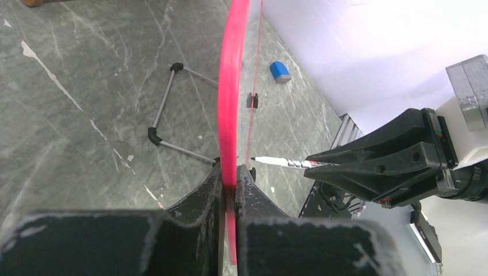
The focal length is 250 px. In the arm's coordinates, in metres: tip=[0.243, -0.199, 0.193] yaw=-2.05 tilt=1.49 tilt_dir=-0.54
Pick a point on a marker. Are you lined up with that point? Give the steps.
Marker: pixel (283, 162)
Going straight down, the gripper lands at: (132, 227)
Gap right in the image ≈ 0.109 m
Gap up in the image ≈ 0.063 m
Image right, in the arm's axes = (cos(yaw), sin(yaw)) = (cos(-2.05), sin(-2.05)) = (-0.461, -0.887)
Image up, in the arm's axes = (-sin(yaw), cos(yaw)) = (0.887, -0.461)
Move = gap right × image right + gap up × image up = 0.109 × (-0.461, -0.887) + 0.063 × (0.887, -0.461) = (0.006, -0.126) m
Goal = tip + move = (0.243, -0.199) + (0.006, -0.126) = (0.249, -0.325) m
Distance to move = √(0.006² + (-0.126)²) = 0.126 m
Lined up (within 0.02 m)? 0.126 ≥ 0.02, so no
